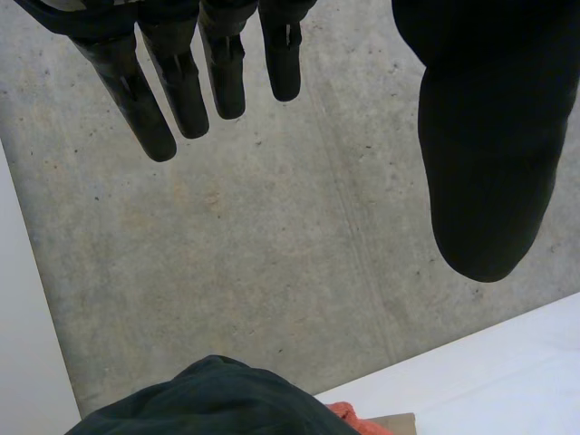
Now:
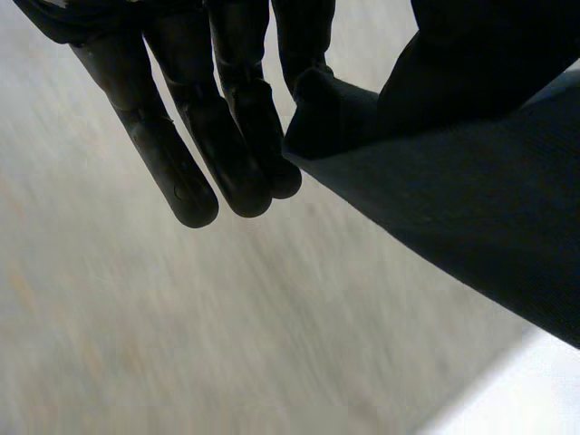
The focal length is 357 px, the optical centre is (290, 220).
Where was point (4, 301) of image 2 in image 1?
[119, 138]
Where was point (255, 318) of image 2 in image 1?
[321, 210]
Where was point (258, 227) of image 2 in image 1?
[343, 132]
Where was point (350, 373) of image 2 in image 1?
[391, 281]
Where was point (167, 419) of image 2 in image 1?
[230, 271]
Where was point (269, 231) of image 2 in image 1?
[352, 137]
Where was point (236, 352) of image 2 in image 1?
[299, 234]
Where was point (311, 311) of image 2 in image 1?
[371, 218]
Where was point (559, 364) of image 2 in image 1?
out of view
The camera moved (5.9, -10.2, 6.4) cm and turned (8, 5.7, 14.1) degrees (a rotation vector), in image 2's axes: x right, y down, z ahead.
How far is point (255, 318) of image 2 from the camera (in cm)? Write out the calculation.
Same point in image 1: (321, 210)
Lens distortion: small
Without the rotation = (321, 210) rotated by (-8, -5.7, -14.1) degrees = (289, 257)
Disparity in y = 257 − 318 = -61 px
Pixels from centre = 257 − 220 = 37 px
Depth = (focal length × move down − pixels from centre × move ahead) ÷ disparity = (357 × (-10.2) − 37 × 6.4) ÷ (-61) = (-3641.4 − 236.8) ÷ (-61) = -3878.2 ÷ (-61) = 63.6 cm
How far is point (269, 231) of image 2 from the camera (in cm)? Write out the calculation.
Same point in image 1: (352, 137)
Lens distortion: small
Without the rotation = (352, 137) rotated by (-8, -5.7, -14.1) degrees = (300, 180)
Disparity in y = 180 − 231 = -51 px
Pixels from centre = 180 − 220 = -40 px
Depth = (focal length × move down − pixels from centre × move ahead) ÷ disparity = (357 × (-10.2) − (-40) × 6.4) ÷ (-51) = (-3641.4 − (-256)) ÷ (-51) = -3385.4 ÷ (-51) = 66.4 cm
